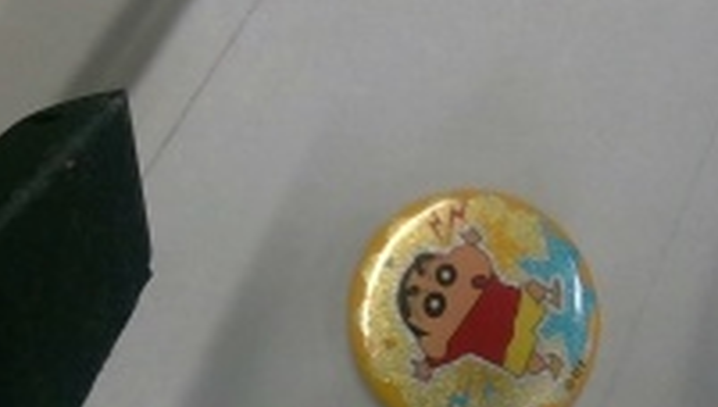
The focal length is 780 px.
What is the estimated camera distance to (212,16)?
15.4cm

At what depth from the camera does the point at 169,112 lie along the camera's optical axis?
0.485ft

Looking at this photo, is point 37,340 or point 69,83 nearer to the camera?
point 37,340

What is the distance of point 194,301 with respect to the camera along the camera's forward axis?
5.42 inches

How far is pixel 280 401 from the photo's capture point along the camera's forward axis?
13.3 centimetres

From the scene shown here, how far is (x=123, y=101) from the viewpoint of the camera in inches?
3.70

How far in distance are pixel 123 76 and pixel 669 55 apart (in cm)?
10.7

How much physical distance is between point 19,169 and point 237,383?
0.216 ft

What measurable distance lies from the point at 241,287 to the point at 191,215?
0.053 ft

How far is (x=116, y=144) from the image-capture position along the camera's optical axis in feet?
0.302

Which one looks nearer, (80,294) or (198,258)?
(80,294)

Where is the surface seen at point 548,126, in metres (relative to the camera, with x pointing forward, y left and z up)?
(0.147, -0.036, 0.015)

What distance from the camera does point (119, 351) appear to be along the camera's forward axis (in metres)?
0.135

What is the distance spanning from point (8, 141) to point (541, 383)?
8.9 centimetres

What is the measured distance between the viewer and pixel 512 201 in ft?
0.450

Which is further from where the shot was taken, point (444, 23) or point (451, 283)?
point (444, 23)

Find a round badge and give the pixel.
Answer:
(473,315)

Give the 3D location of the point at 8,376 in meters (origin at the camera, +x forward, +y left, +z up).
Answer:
(0.072, 0.032, -0.016)
